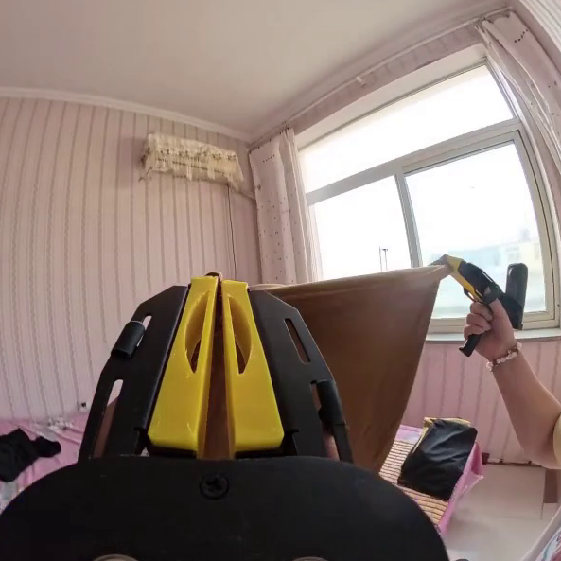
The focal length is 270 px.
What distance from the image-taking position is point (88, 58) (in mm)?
1224

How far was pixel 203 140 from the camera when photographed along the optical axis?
254.9 centimetres

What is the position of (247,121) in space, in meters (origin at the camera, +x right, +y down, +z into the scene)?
(-0.309, -1.793, 2.683)

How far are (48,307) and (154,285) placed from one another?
913 millimetres

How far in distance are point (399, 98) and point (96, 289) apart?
3192mm

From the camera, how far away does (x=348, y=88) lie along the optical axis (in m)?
2.123

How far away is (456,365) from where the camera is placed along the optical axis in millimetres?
1838

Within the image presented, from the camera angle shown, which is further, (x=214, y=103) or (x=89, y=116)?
(x=214, y=103)

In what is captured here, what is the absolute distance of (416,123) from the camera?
2.112m

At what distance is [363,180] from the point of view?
8.395ft

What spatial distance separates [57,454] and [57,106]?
9.114ft

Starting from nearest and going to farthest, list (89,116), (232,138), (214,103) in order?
(89,116)
(214,103)
(232,138)

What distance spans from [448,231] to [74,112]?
345.8 centimetres

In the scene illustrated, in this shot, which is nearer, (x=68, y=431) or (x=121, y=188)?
(x=68, y=431)

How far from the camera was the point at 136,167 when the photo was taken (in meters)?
2.035

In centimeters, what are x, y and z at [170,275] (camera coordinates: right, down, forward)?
(-97.5, -4.2, 223.3)

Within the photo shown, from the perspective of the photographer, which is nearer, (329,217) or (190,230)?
(190,230)

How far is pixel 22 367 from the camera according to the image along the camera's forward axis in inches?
49.92

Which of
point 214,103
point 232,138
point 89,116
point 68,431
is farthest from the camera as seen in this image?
point 232,138

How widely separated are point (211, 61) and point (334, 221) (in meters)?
1.953

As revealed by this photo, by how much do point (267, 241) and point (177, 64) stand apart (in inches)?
76.83

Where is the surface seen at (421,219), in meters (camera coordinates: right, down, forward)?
(1.285, -0.526, 2.229)

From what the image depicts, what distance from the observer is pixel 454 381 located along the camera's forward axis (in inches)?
72.15
